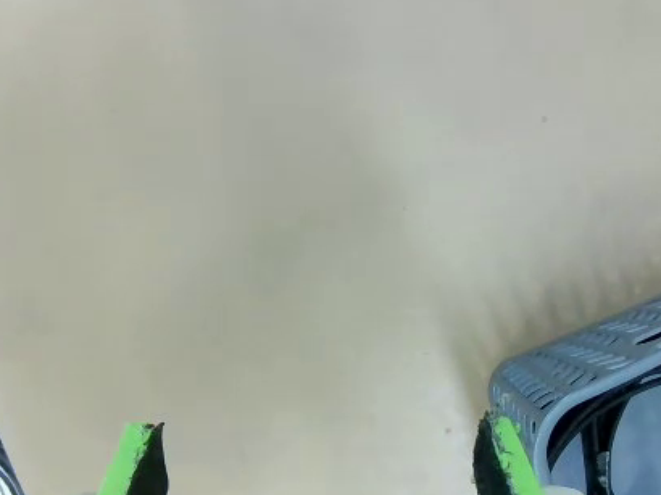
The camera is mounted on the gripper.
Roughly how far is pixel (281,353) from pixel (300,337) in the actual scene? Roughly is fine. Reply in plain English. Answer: ~14 mm
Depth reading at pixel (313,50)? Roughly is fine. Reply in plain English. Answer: Approximately 327 mm.
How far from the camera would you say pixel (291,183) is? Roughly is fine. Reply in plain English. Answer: That's 326 mm.
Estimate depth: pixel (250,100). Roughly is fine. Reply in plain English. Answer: Pixel (250,100) sits about 328 mm away.
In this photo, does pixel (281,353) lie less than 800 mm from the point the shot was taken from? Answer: Yes
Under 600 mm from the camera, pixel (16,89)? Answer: Yes
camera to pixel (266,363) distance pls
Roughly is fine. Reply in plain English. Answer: Approximately 325 mm.
